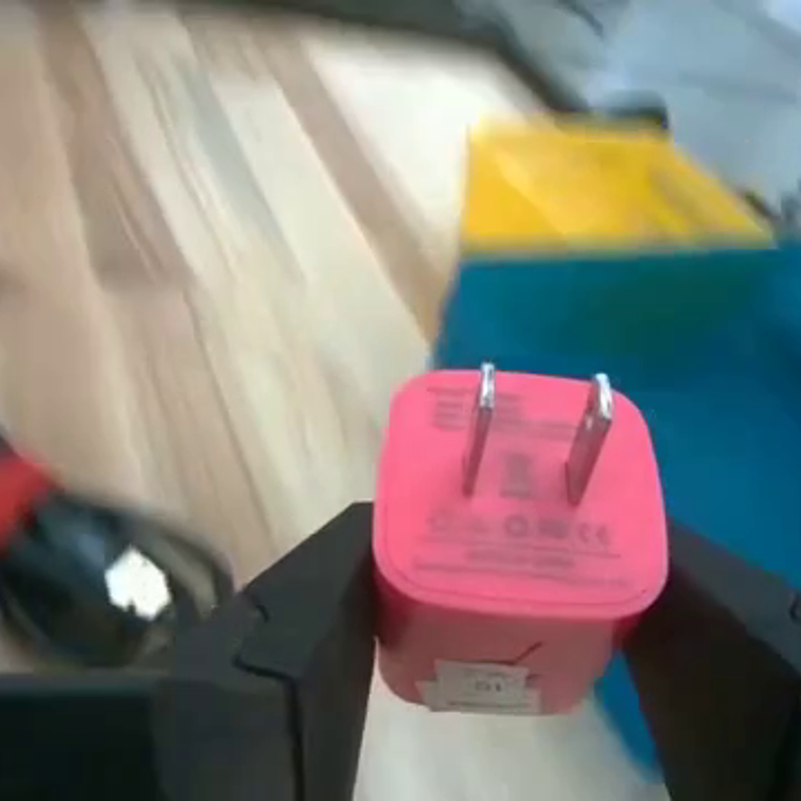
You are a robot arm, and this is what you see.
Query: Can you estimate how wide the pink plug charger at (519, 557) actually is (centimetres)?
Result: roughly 3.4 cm
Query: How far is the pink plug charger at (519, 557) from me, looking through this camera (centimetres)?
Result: roughly 8.1 cm
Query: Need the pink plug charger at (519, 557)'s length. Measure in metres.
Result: roughly 0.049 m
